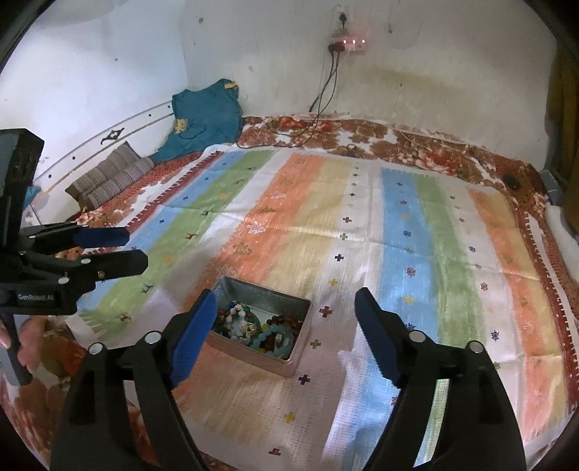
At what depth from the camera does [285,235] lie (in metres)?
0.468

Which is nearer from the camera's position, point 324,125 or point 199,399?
point 199,399

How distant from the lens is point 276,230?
0.481m

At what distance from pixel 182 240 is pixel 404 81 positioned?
1.046 meters

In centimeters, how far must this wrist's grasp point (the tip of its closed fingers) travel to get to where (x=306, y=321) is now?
14.6

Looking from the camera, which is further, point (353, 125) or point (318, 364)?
point (353, 125)

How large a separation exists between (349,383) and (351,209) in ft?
1.270

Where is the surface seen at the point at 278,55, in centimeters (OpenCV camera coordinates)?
(-5.1, -89.2, 82.5)

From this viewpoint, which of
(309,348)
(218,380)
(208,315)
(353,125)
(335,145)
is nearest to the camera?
(208,315)

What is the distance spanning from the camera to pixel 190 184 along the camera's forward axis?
2.197 feet

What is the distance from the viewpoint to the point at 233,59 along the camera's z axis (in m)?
0.904

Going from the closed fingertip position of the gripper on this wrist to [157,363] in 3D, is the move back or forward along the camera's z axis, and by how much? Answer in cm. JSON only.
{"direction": "back", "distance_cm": 7.0}

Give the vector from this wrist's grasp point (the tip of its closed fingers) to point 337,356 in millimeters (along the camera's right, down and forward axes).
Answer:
(64, 125, 137)

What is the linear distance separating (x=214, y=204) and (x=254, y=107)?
31.64 inches

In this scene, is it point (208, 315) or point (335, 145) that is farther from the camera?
point (335, 145)

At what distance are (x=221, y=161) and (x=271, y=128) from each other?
0.337m

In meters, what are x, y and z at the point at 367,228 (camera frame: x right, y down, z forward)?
(0.171, -0.019, 0.463)

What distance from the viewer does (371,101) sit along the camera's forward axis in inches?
33.02

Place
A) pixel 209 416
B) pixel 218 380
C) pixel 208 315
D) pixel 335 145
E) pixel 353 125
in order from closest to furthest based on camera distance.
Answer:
pixel 208 315, pixel 209 416, pixel 218 380, pixel 335 145, pixel 353 125

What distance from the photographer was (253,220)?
0.507m

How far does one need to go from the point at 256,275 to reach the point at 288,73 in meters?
1.001

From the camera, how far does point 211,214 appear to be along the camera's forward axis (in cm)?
52.8

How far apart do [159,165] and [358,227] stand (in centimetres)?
85.6

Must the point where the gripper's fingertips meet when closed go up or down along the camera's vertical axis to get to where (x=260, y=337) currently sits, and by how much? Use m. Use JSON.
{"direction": "down", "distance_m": 0.108}

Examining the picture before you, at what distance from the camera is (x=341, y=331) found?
298 mm

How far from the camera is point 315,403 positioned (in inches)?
8.57

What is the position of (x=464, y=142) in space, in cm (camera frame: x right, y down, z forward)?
(82.8, -44.5, 73.5)
